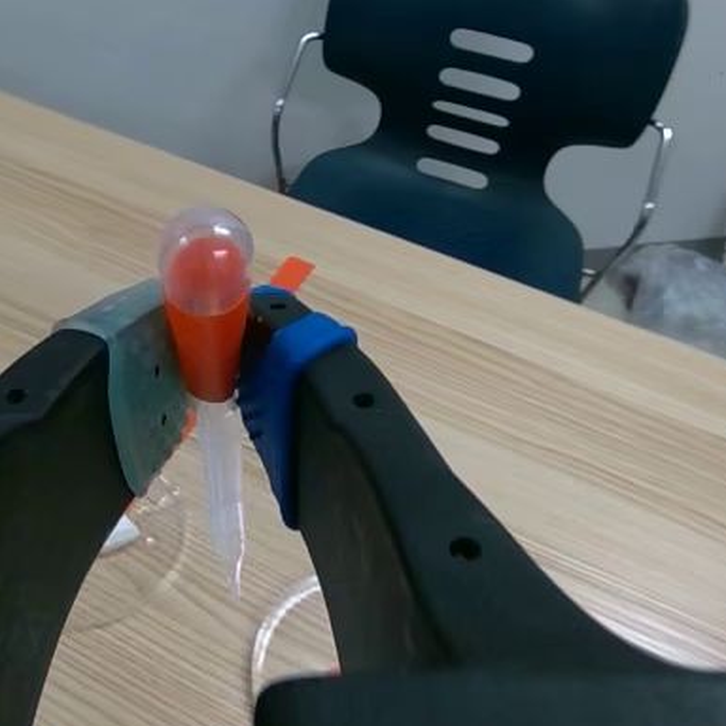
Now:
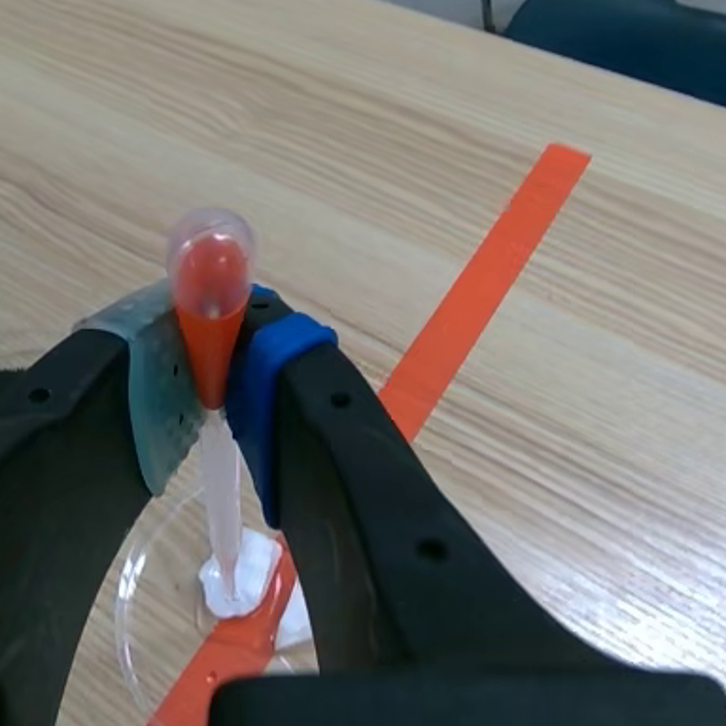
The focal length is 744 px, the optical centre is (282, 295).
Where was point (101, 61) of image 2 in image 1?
out of view
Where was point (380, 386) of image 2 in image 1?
hidden
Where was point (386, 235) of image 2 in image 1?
hidden
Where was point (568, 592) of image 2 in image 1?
hidden
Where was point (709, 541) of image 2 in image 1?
hidden
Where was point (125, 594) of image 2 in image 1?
out of view
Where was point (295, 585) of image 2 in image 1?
hidden
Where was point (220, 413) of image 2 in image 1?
on the gripper
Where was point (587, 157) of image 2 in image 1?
[311, 265]
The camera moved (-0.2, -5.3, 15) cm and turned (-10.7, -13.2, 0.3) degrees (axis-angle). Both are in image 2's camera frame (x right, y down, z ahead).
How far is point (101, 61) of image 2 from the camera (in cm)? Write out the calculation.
Match in image 1: out of view, so can't triangulate
Estimated depth ≈ 40.5 cm
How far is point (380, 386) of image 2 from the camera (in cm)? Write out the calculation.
Match in image 1: hidden, so can't triangulate
Estimated depth ≈ 27.3 cm
